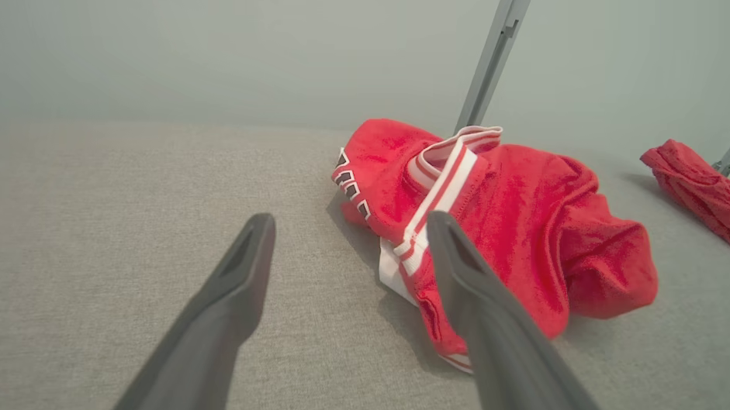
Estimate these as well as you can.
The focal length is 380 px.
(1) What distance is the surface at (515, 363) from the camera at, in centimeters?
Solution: The surface at (515, 363) sits 6.2 centimeters from the camera.
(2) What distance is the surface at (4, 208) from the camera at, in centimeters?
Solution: The surface at (4, 208) sits 23.3 centimeters from the camera.
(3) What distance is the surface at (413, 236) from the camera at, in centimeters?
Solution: The surface at (413, 236) sits 20.8 centimeters from the camera.
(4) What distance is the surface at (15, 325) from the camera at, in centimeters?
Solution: The surface at (15, 325) sits 17.3 centimeters from the camera.
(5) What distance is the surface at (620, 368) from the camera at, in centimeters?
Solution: The surface at (620, 368) sits 23.4 centimeters from the camera.
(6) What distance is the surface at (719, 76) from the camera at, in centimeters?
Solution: The surface at (719, 76) sits 95.6 centimeters from the camera.
